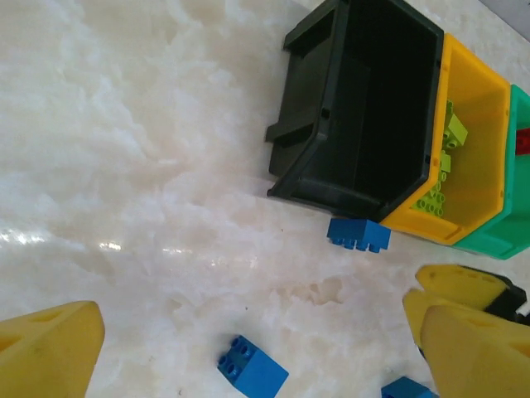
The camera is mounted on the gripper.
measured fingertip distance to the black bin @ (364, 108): 30.6 cm
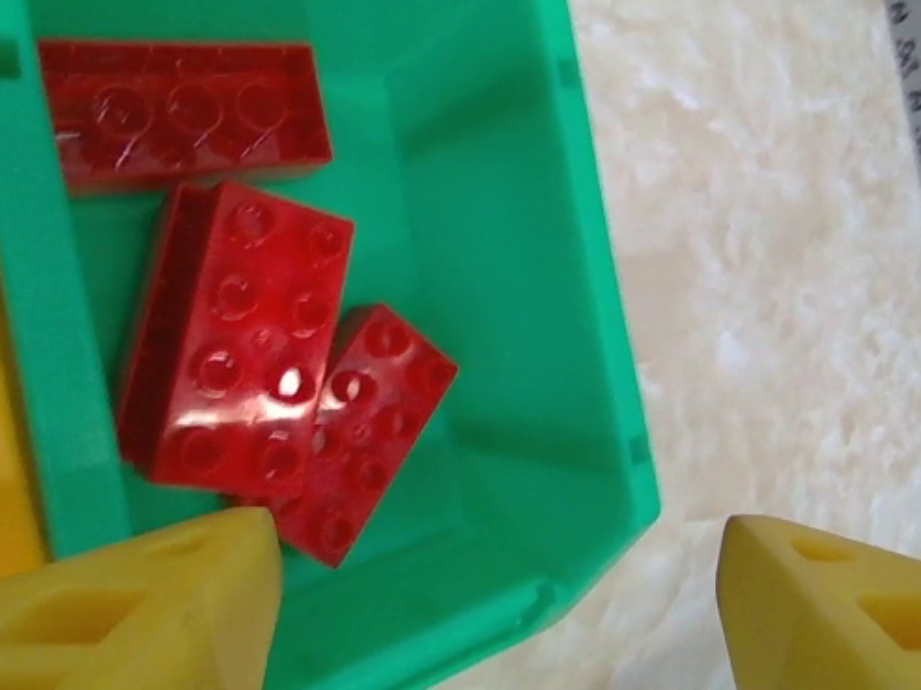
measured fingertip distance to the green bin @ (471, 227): 11.9 cm
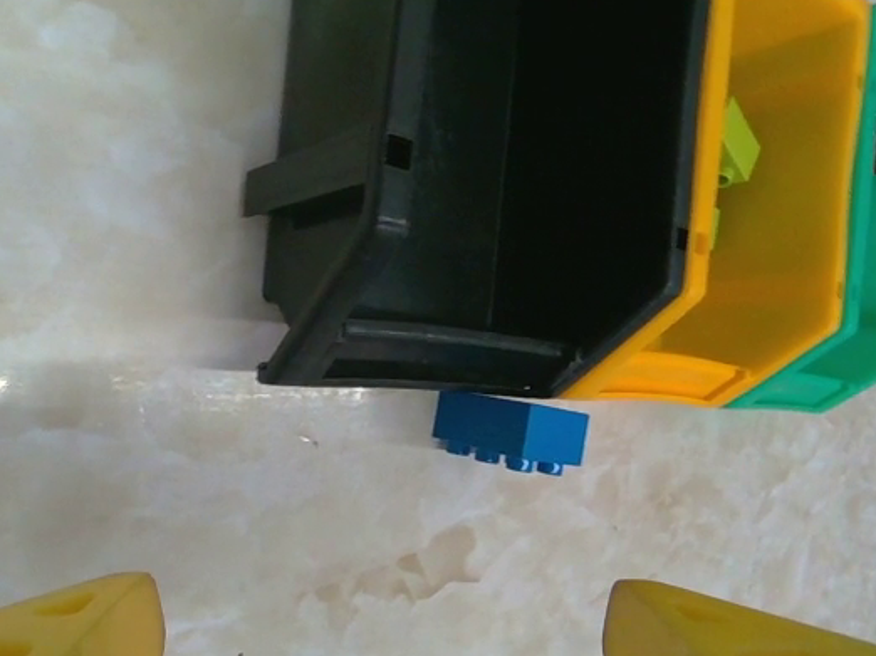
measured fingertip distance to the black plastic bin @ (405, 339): 10.9 cm
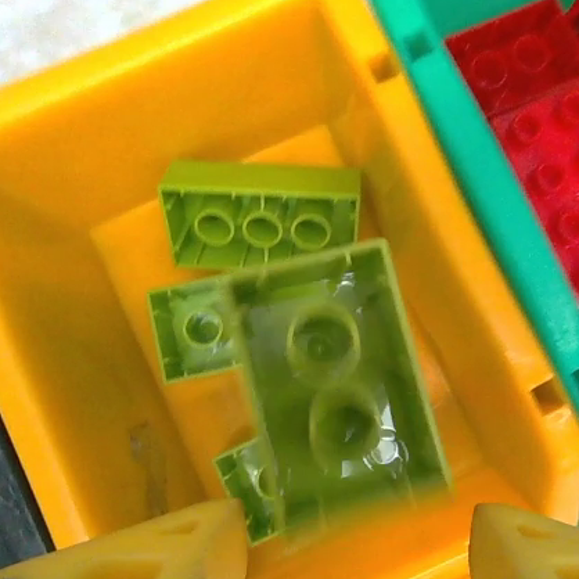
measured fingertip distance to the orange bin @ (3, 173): 12.7 cm
